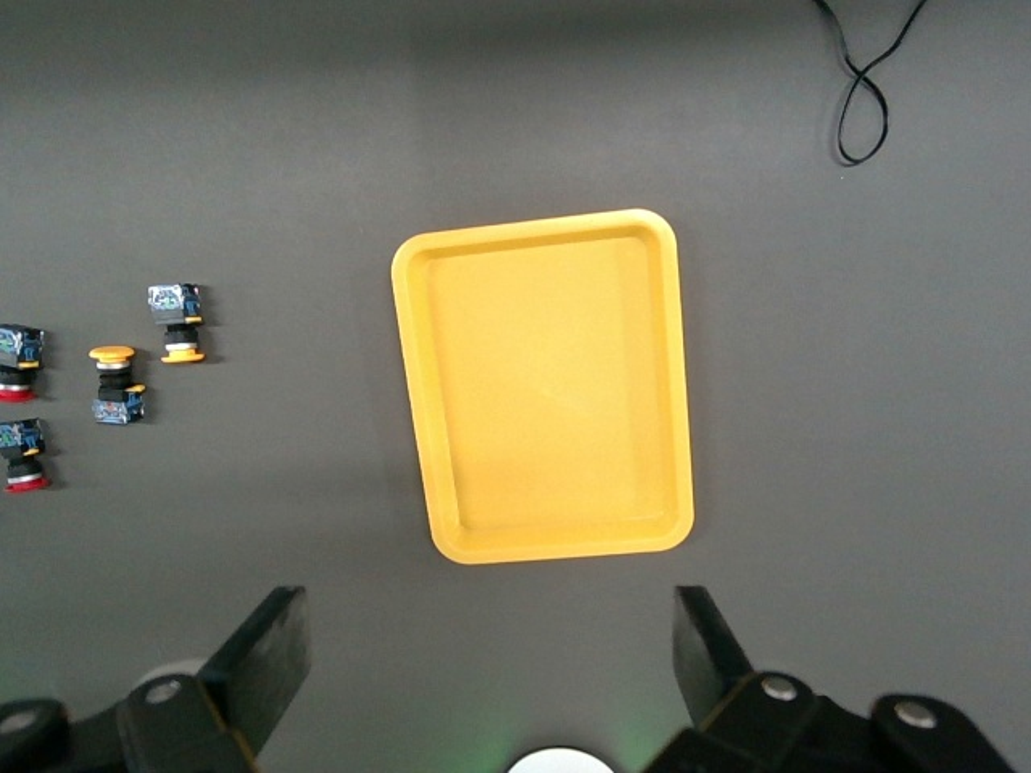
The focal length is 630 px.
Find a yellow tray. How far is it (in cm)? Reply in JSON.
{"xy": [538, 226], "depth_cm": 56.8}
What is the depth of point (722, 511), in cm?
63.6
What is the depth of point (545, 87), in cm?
56.9
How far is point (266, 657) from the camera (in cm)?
12.9
